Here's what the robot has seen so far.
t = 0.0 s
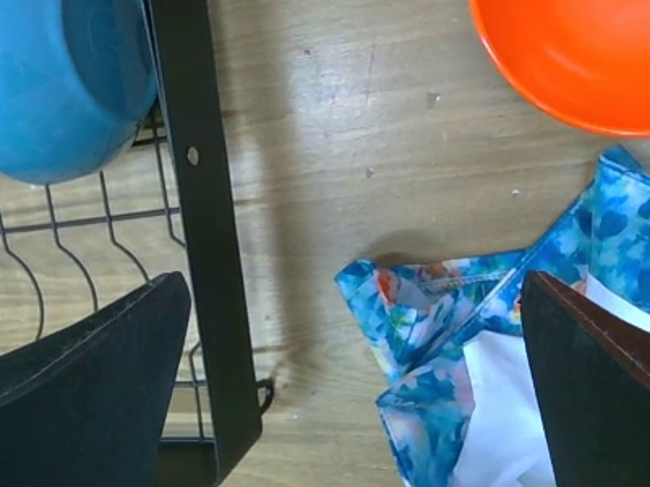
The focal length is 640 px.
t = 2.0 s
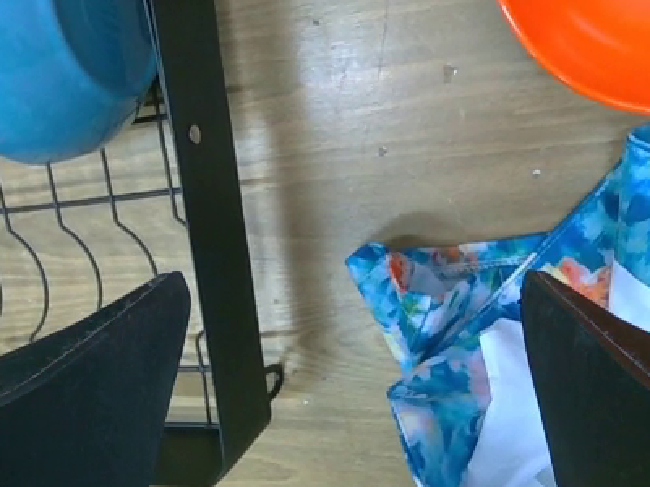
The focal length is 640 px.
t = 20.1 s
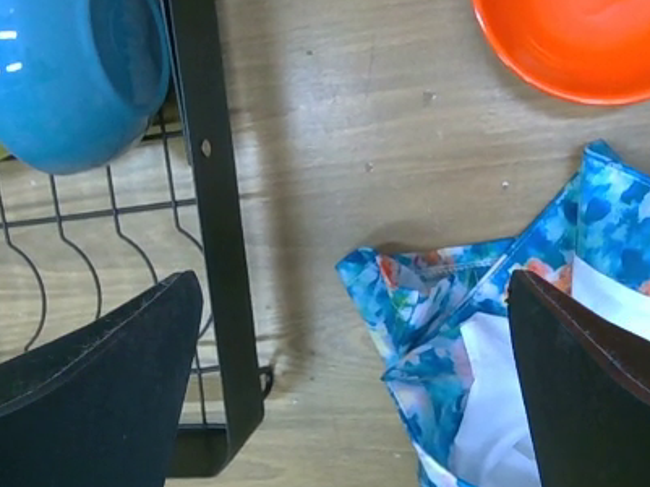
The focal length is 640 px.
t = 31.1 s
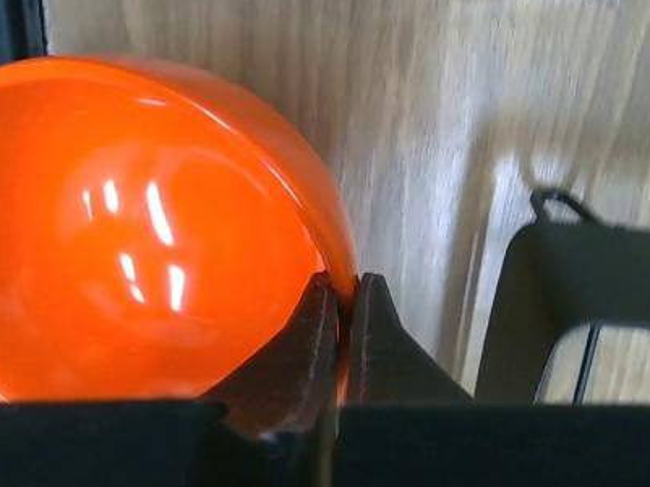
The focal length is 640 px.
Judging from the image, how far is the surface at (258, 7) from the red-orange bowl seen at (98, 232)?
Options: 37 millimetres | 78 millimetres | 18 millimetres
78 millimetres
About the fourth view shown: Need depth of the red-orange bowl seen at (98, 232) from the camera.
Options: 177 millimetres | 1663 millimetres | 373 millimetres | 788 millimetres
177 millimetres
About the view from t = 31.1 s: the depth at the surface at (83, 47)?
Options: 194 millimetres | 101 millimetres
194 millimetres
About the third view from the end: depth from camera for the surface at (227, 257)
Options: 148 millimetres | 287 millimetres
287 millimetres
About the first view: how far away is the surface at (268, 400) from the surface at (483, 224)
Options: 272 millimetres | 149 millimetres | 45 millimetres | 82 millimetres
149 millimetres
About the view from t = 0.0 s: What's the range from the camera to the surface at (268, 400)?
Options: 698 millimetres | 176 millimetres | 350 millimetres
350 millimetres
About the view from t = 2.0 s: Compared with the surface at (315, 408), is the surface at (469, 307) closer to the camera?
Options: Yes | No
Yes
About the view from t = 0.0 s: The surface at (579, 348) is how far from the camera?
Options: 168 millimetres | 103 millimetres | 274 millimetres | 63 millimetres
103 millimetres
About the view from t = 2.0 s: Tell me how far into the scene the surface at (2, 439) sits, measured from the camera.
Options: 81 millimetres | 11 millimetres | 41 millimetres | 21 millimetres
81 millimetres
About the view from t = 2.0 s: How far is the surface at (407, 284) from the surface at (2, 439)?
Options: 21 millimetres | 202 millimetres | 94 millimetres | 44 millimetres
202 millimetres
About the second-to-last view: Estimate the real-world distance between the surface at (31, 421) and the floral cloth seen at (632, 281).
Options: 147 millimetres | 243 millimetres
243 millimetres
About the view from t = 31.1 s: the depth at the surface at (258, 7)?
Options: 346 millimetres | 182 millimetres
182 millimetres
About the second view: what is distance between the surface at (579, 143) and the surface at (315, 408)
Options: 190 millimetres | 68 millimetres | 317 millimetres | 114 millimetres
190 millimetres
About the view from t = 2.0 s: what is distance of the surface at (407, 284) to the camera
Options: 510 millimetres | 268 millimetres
268 millimetres
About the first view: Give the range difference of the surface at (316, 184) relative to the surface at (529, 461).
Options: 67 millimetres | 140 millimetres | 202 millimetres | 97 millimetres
67 millimetres
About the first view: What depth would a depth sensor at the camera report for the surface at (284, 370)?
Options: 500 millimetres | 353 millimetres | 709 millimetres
353 millimetres
